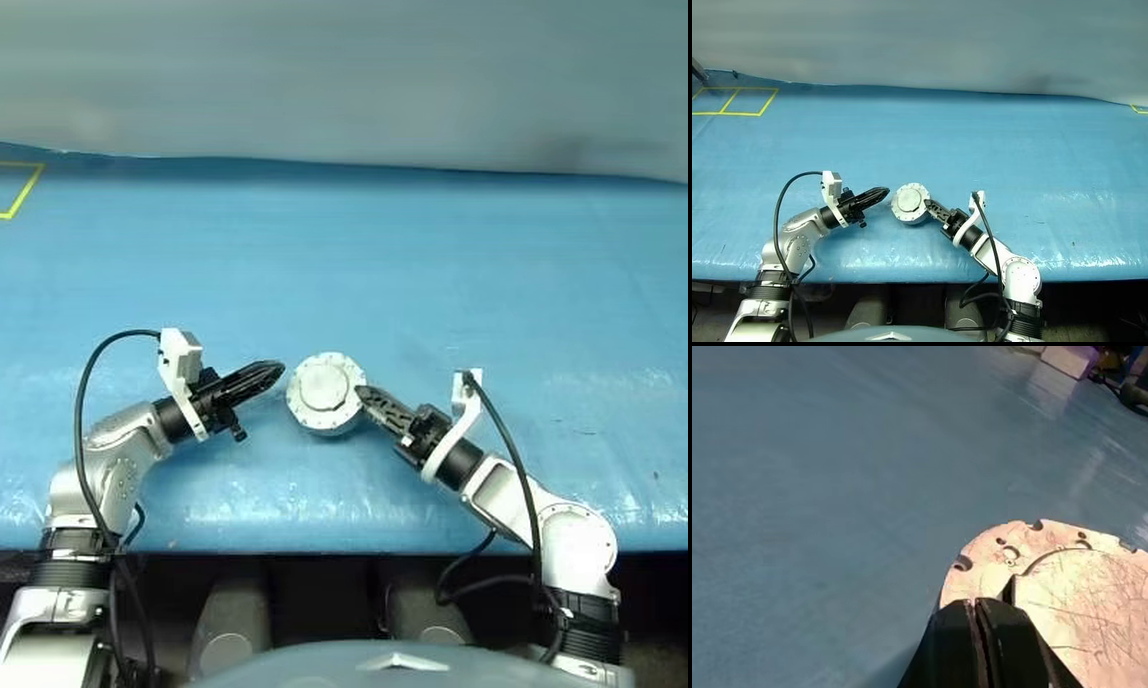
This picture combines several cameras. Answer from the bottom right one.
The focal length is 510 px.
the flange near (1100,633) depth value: 110 millimetres
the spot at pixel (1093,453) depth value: 543 millimetres
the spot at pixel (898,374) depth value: 471 millimetres
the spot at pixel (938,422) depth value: 404 millimetres
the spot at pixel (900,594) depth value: 205 millimetres
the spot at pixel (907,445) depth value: 340 millimetres
